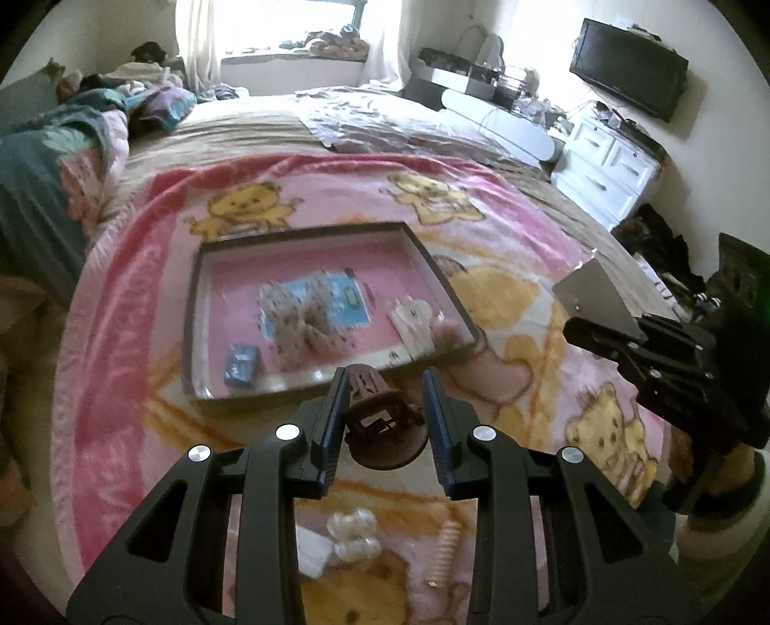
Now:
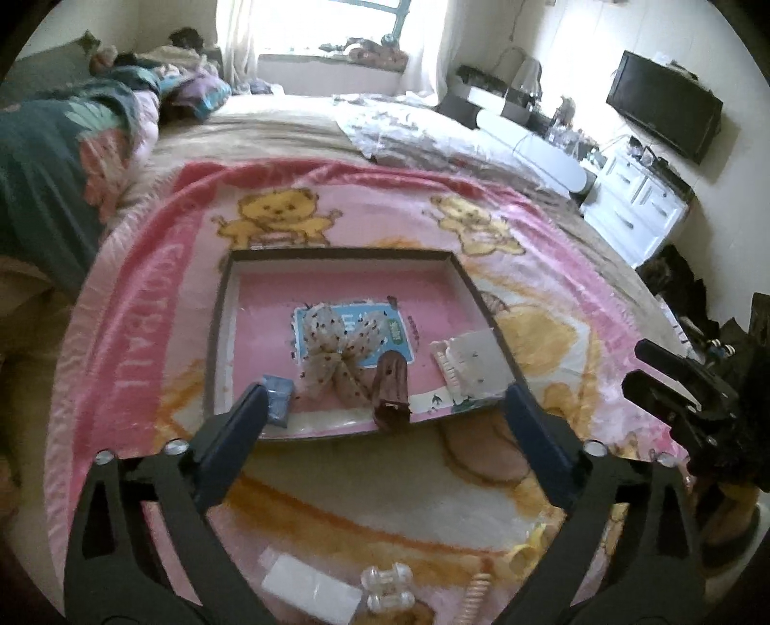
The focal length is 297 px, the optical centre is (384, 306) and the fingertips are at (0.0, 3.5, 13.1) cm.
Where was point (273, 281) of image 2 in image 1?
[240, 266]
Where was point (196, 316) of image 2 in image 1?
[175, 305]
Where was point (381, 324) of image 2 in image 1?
[338, 292]
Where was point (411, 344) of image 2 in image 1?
[367, 308]
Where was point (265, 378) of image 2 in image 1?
[234, 347]
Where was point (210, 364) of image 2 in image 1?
[187, 344]
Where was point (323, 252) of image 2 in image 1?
[283, 235]
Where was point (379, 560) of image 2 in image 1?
[345, 508]
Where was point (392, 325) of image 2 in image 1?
[349, 293]
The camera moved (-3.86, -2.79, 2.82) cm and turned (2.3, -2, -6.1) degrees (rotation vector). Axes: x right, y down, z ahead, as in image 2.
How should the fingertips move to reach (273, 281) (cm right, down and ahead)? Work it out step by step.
Same point in image 1: (240, 266)
Lens distortion: too large to triangulate
Depth ~ 34.6 cm
Right of the camera ~ -13.7 cm
Down from the camera ~ -3.1 cm
Offset = (right, down, depth) - fingertips = (-13.7, -3.1, 34.6) - (0.0, 3.5, 13.1) = (-13.7, -6.6, 21.5) cm
Would closing now pinch that exact spot? no
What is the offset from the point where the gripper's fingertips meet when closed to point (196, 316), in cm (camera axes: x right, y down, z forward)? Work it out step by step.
Same point in image 1: (175, 305)
Lens distortion: too large to triangulate
Depth ~ 28.8 cm
Right of the camera ~ -21.3 cm
Down from the camera ~ 1.1 cm
Offset = (right, down, depth) - fingertips = (-21.3, 1.1, 28.8) - (0.0, 3.5, 13.1) = (-21.3, -2.4, 15.7) cm
Would closing now pinch that exact spot? no
